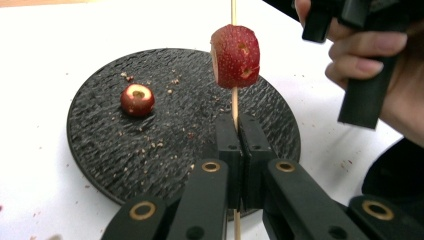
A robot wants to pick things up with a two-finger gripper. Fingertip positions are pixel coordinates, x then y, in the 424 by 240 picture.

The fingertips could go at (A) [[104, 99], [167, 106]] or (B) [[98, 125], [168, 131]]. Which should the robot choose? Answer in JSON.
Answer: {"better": "A", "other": "misses"}

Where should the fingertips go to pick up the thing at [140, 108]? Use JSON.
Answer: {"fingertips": [[107, 98], [165, 105]]}

